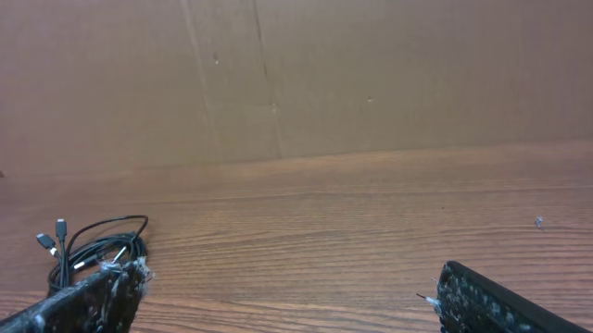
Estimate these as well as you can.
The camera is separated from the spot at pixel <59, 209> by 24 inches.
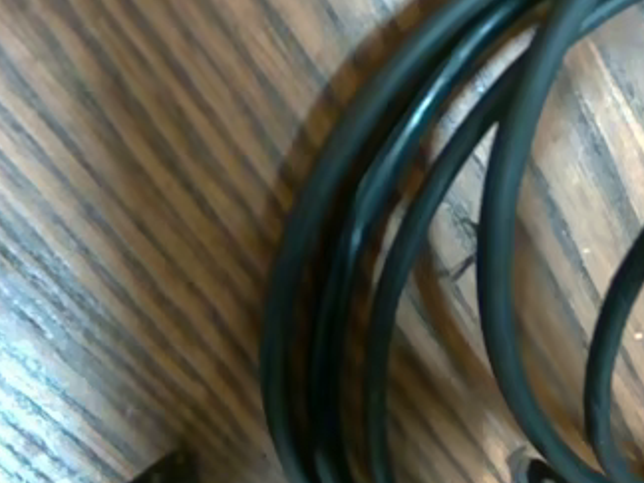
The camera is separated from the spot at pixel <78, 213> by 3 inches.
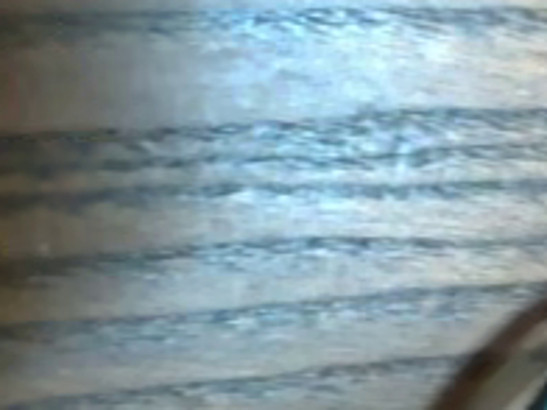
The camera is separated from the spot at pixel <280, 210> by 3 inches.
